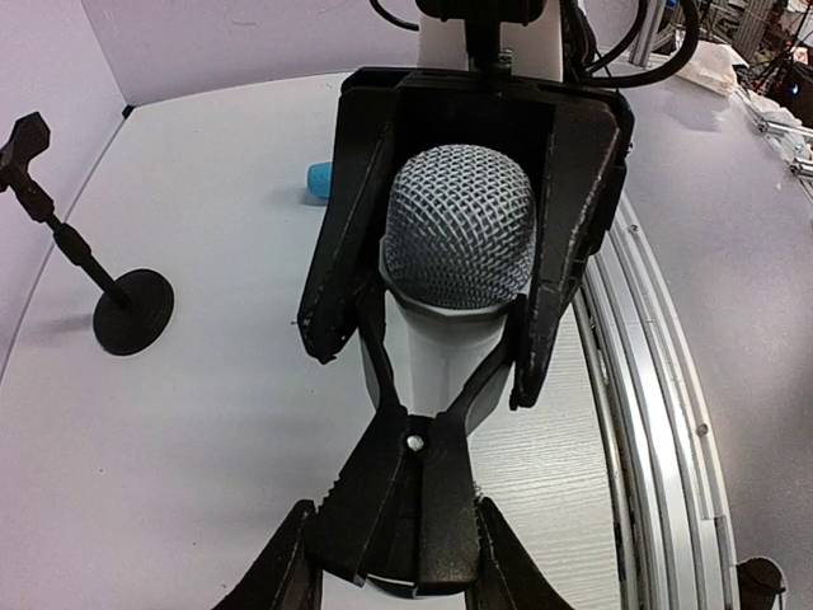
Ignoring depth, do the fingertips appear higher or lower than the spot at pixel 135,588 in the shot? higher
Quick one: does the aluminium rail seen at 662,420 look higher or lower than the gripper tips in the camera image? higher
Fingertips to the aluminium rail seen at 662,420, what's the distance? 352 mm
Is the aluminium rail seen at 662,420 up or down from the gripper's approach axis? down
